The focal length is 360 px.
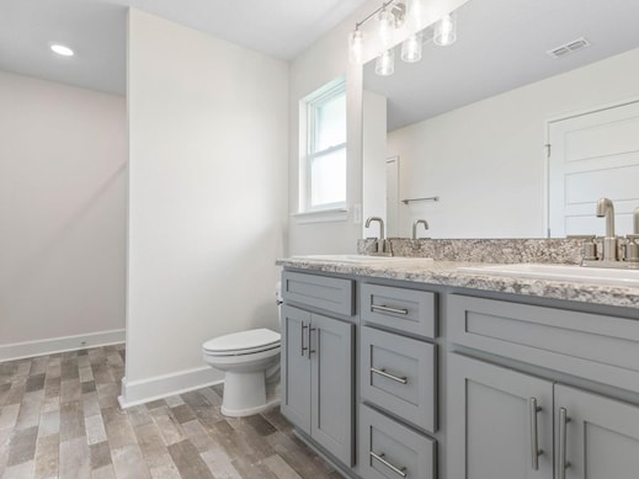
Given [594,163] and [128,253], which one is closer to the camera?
[594,163]

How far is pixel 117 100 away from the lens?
12.3 feet

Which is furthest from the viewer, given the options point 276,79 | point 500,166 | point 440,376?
point 276,79

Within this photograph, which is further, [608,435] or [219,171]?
[219,171]

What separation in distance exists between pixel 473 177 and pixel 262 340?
151 cm

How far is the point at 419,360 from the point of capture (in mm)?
1138

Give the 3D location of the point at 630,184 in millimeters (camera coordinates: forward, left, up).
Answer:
(1110, -1011, 180)

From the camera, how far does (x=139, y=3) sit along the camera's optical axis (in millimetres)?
2319

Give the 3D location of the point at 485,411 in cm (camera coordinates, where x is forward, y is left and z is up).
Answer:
(96, -45, -46)

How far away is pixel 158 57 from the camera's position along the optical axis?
8.14 feet

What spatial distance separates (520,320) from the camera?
875 millimetres

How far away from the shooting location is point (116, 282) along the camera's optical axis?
375cm

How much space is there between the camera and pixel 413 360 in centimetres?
117

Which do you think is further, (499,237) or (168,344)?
(168,344)

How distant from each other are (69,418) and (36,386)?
75 cm

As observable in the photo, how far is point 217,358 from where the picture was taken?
2.10 m

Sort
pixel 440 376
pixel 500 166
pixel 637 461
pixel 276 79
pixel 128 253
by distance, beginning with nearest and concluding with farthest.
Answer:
pixel 637 461
pixel 440 376
pixel 500 166
pixel 128 253
pixel 276 79

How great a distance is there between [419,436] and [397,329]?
1.09ft

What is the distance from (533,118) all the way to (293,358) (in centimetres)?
149

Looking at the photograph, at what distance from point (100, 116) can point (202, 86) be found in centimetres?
162

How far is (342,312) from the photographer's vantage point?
1.48 m

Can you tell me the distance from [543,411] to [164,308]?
2.31 meters

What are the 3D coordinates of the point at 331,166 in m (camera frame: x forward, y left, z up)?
(2.72, -0.10, 0.54)
